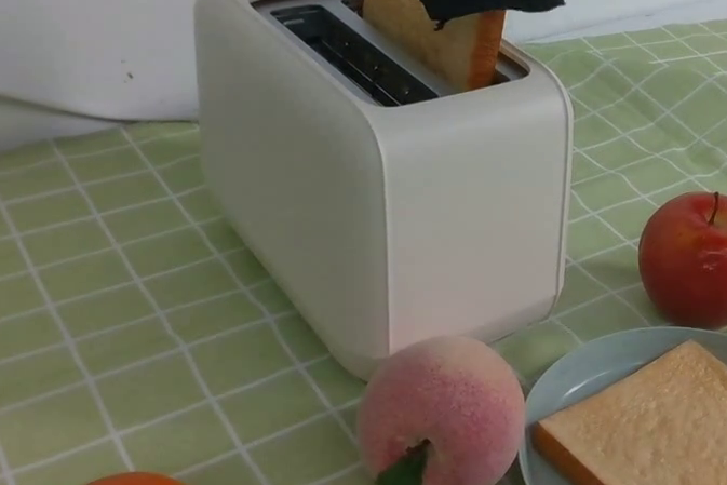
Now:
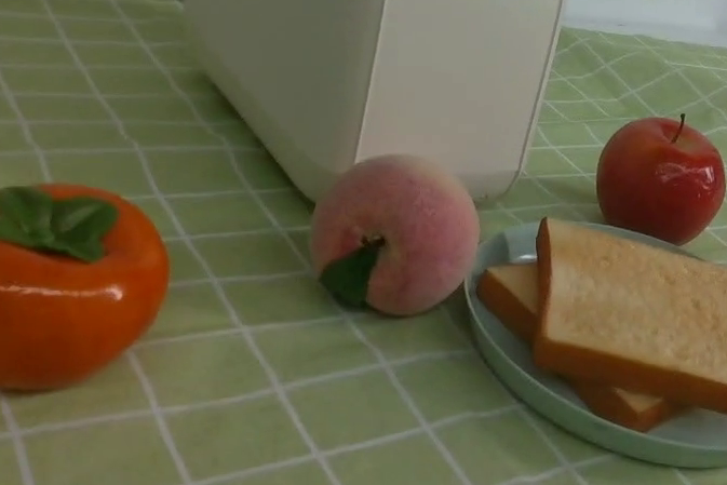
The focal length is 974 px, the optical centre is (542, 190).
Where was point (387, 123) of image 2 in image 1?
[413, 304]
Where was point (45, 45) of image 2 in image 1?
[79, 228]
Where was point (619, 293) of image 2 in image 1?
[675, 436]
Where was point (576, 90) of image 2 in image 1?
[609, 124]
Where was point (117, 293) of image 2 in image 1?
out of view
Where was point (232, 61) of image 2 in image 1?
[256, 228]
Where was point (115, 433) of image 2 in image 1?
out of view
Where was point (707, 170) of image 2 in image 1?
out of view
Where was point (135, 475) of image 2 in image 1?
out of view
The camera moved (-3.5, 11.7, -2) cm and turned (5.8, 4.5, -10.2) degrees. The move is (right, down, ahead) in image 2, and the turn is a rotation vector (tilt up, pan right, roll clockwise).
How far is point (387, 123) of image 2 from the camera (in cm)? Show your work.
Match in image 1: (413, 304)
Lens distortion: small
Without the rotation = (413, 304) rotated by (-5.8, -4.5, 10.2) degrees = (304, 375)
Disparity in y = 375 - 123 = 252 px
Pixels from centre = 375 - 190 = 185 px
Depth = (focal length · move down - pixels from centre · move ahead) / disparity = (974 · 11.7 - 185 · (-2)) / 252 = (11395.8 - (-370)) / 252 = 11765.8 / 252 = 46.7 cm
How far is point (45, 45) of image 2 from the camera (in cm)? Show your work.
Match in image 1: (79, 228)
Lens distortion: small
Without the rotation = (79, 228) rotated by (-5.8, -4.5, 10.2) degrees = (-29, 237)
Disparity in y = 237 - 45 = 192 px
Pixels from centre = 237 - 190 = 47 px
Depth = (focal length · move down - pixels from centre · move ahead) / disparity = (974 · 11.7 - 47 · (-2)) / 192 = (11395.8 - (-94)) / 192 = 11489.8 / 192 = 59.8 cm
